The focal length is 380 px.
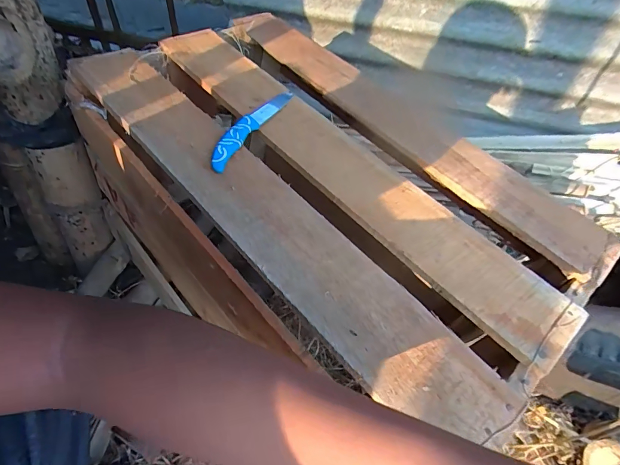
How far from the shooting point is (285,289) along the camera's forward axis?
0.31m

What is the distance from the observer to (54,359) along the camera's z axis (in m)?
0.19

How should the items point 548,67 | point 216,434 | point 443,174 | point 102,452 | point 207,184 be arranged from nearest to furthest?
1. point 216,434
2. point 207,184
3. point 443,174
4. point 102,452
5. point 548,67

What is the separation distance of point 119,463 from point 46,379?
1.494 feet

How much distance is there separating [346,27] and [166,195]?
72.6 cm

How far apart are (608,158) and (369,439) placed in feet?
2.69

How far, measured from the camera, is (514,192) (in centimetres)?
43.4

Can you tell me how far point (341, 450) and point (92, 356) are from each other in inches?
5.43

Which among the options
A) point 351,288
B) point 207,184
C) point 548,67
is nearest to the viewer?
point 351,288

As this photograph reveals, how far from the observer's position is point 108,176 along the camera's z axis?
0.52m

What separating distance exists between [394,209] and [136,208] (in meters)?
0.33

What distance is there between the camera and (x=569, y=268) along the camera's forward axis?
0.39m

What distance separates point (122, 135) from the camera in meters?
0.40

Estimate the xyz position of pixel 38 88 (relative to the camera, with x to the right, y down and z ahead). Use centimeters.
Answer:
(-34.0, -18.0, 44.7)

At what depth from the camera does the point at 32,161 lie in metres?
0.52

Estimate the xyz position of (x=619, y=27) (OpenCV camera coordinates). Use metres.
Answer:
(0.581, -0.388, 0.772)

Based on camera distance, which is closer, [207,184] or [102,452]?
[207,184]

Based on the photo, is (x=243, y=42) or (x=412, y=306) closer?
(x=412, y=306)

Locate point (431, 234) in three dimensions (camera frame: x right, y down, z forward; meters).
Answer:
(0.118, 0.002, 0.386)

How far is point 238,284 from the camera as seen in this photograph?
1.073ft

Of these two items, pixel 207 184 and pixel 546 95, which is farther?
pixel 546 95

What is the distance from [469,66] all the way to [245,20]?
1.779ft

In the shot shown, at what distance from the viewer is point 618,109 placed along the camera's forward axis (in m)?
0.85
